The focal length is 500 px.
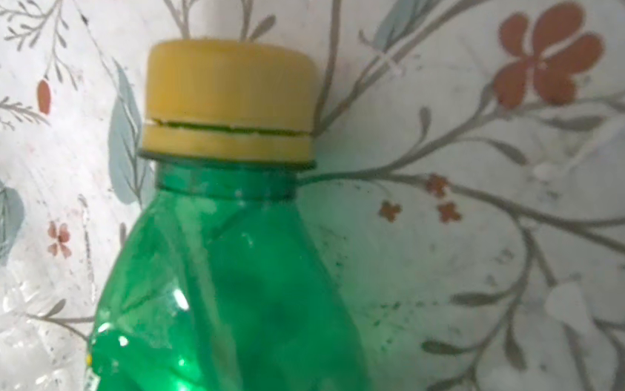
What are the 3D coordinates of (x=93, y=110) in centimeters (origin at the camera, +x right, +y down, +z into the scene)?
(-5.7, -2.0, 12.2)

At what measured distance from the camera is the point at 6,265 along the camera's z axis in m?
0.15

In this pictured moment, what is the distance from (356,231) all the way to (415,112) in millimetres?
25

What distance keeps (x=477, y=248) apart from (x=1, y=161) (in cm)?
13.2

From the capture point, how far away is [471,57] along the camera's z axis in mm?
88

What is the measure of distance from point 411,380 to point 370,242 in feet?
0.09

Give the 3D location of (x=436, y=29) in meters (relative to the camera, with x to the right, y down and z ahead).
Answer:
(0.021, -0.027, 0.089)

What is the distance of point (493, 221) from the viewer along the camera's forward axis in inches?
3.59

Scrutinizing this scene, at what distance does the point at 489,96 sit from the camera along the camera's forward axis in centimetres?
8.8

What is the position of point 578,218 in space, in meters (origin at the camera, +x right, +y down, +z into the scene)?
(0.043, 0.004, 0.086)

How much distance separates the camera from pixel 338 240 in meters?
0.10

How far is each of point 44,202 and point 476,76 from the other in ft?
0.38

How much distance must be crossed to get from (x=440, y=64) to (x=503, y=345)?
49 mm

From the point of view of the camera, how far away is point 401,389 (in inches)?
4.10

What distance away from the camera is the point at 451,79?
0.293ft

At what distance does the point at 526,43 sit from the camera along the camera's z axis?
3.31 inches

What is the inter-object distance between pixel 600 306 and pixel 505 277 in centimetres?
1.5

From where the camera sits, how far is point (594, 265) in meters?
0.09
